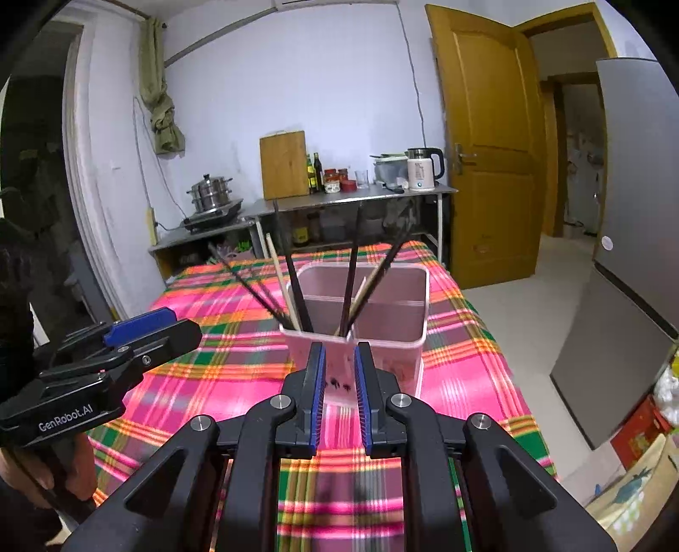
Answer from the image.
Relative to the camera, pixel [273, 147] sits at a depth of 1498 millimetres.
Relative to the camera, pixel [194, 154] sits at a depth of 1486 millimetres.
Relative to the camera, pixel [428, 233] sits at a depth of 1613 millimetres.
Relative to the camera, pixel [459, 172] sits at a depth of 1294 millimetres.
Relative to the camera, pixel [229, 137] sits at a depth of 1465 millimetres.
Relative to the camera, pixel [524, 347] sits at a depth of 1129 millimetres.
